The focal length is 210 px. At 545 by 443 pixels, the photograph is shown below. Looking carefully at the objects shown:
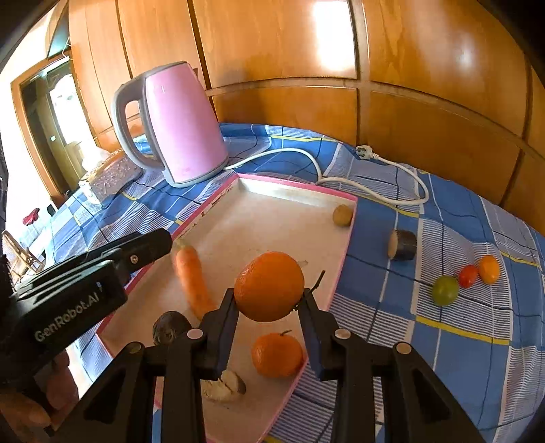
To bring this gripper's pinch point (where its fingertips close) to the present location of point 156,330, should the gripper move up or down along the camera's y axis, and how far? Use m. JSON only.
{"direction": "down", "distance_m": 0.048}

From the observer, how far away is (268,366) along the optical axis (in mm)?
124

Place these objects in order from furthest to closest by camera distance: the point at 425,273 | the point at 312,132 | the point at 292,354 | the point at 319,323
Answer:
the point at 312,132 > the point at 425,273 > the point at 292,354 > the point at 319,323

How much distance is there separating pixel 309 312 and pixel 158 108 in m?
0.367

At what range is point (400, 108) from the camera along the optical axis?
0.278 meters

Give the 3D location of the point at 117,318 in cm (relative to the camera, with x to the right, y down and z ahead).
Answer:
(-16.4, 8.8, 17.4)

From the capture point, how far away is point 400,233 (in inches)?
7.82

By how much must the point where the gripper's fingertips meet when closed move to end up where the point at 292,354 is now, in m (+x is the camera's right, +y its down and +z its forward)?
(0.016, 0.046, 0.002)

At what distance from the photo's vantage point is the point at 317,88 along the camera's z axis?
0.335m

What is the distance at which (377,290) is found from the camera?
7.49 inches

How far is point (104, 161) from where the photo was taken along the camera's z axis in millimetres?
411

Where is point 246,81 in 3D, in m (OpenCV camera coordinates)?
(-0.049, -0.362, 0.387)

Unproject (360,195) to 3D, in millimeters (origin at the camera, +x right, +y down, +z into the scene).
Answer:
(136, -61, 280)

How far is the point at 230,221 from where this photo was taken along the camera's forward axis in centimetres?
28.3

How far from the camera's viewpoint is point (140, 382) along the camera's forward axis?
0.049 metres

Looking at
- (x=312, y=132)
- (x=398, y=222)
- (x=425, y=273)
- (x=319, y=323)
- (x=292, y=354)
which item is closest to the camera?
(x=319, y=323)

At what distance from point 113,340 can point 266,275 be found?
0.660 feet

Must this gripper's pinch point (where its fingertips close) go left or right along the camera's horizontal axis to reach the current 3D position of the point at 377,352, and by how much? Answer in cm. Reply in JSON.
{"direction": "right", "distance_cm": 4.3}

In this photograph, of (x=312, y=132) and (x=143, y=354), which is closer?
(x=143, y=354)

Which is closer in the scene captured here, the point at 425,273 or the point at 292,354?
the point at 292,354

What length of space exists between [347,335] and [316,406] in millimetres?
105

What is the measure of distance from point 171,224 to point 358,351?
0.309m

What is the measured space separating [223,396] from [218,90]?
601 mm

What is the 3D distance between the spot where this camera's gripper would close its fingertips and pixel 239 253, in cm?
11.9

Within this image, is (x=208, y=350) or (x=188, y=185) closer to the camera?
(x=208, y=350)

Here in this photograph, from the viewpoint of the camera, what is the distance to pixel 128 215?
1.175 ft

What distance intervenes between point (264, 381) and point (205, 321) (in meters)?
0.101
